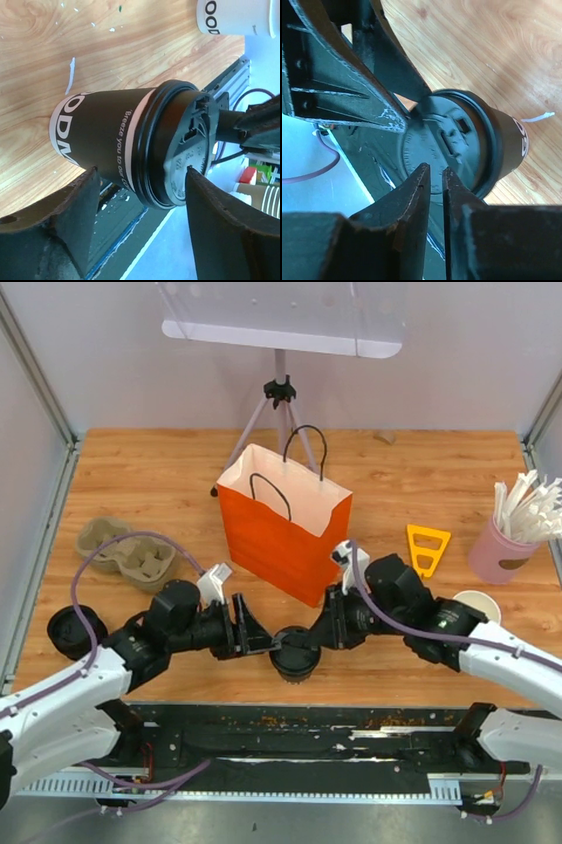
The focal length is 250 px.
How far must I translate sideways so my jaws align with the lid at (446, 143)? right by 0.006 meters
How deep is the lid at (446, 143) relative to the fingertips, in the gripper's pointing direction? about 0.027 meters
